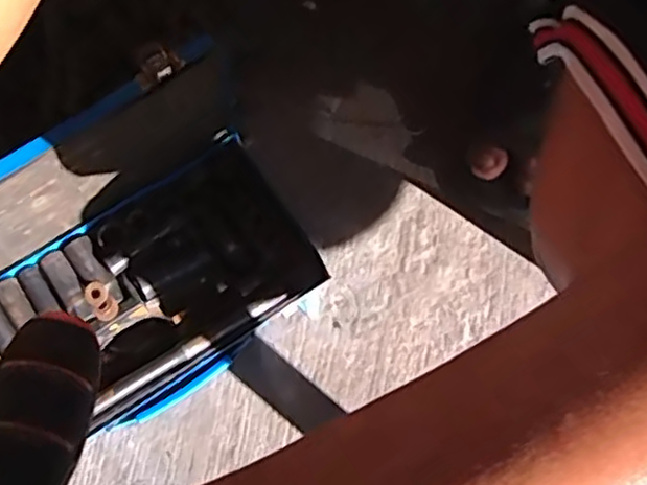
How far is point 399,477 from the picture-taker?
152 millimetres

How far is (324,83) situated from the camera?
643 mm

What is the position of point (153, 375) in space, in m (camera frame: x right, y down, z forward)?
(-0.132, 0.103, 0.524)

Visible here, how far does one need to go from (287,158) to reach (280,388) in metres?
0.197

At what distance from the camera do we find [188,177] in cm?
57.0

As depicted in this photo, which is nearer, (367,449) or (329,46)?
(367,449)

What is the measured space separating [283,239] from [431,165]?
0.486 ft

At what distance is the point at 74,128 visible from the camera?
43.6 cm

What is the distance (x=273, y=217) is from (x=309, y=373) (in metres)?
0.131

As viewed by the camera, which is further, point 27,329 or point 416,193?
point 416,193

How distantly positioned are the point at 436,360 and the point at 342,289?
93 millimetres

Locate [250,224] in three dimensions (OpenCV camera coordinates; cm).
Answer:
(-6.1, -1.5, 57.3)

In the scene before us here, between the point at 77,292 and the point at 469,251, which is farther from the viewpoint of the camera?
the point at 469,251

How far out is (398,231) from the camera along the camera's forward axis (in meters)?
0.616

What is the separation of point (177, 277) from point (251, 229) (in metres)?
0.074

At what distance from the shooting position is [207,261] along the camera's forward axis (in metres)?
0.559

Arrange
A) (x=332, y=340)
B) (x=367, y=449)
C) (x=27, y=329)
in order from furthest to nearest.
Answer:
(x=332, y=340), (x=27, y=329), (x=367, y=449)

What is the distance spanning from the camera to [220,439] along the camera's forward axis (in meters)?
0.541

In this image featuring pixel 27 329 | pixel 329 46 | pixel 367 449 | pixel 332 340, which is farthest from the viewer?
pixel 329 46

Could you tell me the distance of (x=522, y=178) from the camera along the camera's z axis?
0.609 metres

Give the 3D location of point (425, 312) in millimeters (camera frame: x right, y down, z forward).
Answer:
(82, 57, 596)

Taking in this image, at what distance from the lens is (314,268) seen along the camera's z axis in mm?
564

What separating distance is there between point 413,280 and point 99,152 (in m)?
0.282
